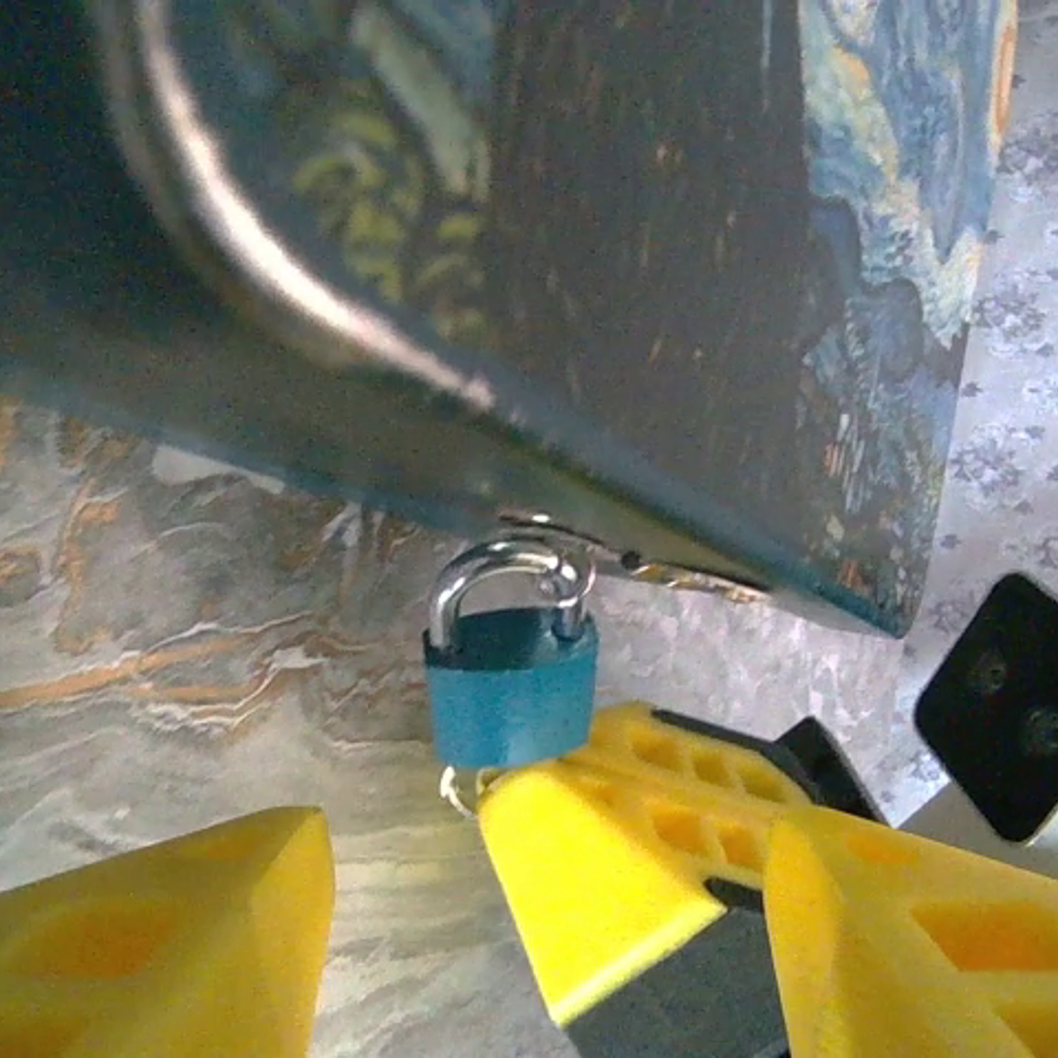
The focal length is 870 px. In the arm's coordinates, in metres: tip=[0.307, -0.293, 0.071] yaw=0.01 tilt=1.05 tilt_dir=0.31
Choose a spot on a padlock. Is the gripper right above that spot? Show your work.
Padlock: at (508, 691)
Where the gripper would land: (211, 742)
Error right in the image ≈ 0.023 m
Error up in the image ≈ 0.007 m
Image right, in the arm's axes = (cos(yaw), sin(yaw)) = (cos(0.01), sin(0.01)) = (1.000, 0.010)
Image up, in the arm's axes = (-sin(yaw), cos(yaw)) = (-0.010, 1.000)
Move = error right × image right + error up × image up = 0.023 × (1.000, 0.010) + 0.007 × (-0.010, 1.000) = (0.023, 0.007) m
Target = tip + move = (0.307, -0.293) + (0.023, 0.007) = (0.330, -0.286) m
Distance to move = √(0.023² + 0.007²) = 0.024 m
Lined up (within 0.02 m)? 0.024 ≥ 0.02, so no
